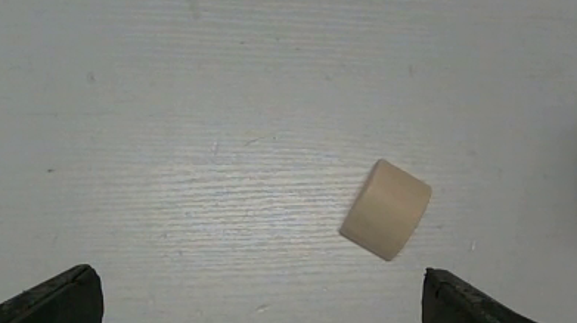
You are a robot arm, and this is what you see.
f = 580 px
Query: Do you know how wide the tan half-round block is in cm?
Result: About 3.1 centimeters across.
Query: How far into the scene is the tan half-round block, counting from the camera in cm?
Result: That's 27.4 centimeters.
